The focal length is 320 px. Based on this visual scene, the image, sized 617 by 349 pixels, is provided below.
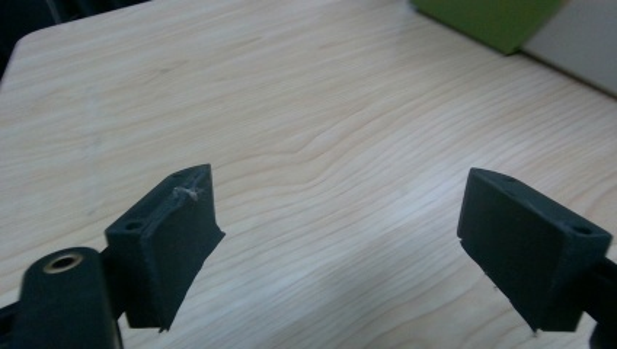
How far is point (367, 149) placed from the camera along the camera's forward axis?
0.617ft

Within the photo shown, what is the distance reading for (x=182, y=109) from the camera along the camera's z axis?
23.5cm

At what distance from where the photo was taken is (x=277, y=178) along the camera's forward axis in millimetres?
181

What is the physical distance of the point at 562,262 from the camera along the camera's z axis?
0.07m

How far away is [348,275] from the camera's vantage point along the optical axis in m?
0.14

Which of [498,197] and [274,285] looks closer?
[498,197]

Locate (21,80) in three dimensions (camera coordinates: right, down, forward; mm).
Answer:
(-272, -89, 297)

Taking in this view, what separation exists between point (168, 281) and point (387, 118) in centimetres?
16.7

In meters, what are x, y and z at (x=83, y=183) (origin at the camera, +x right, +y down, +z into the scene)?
(-0.140, 0.006, 0.195)

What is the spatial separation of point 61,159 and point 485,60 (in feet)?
1.02

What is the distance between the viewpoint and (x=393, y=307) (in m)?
0.13

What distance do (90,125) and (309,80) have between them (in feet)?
0.55

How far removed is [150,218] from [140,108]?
0.21 metres

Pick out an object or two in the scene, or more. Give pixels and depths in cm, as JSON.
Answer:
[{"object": "green lid", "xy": [496, 19], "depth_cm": 22.7}]

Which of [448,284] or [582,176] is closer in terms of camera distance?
[448,284]

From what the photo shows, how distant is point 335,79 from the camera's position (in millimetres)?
240

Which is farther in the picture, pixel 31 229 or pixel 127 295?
pixel 31 229

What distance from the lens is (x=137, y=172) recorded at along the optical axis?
19.6 centimetres
